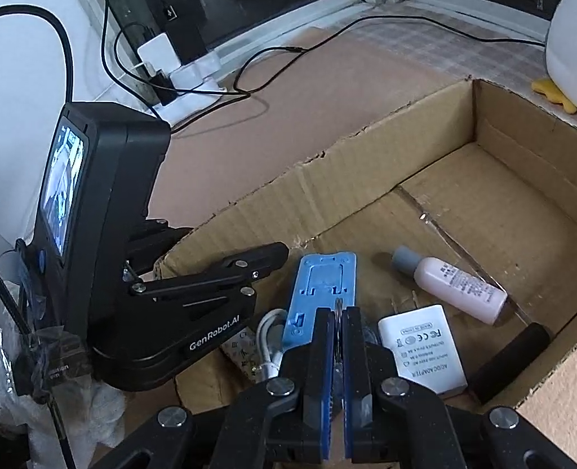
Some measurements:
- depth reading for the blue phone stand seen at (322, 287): 20.3 centimeters
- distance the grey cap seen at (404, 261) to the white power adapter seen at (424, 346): 5.7 centimeters
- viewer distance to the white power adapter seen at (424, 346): 15.4 centimeters
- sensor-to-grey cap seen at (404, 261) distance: 19.6 centimeters
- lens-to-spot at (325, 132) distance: 31.8 centimeters
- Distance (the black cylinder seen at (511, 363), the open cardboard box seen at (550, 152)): 14.1 centimeters
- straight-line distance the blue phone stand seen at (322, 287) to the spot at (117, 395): 13.5 centimeters
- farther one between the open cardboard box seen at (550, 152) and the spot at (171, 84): The spot at (171, 84)
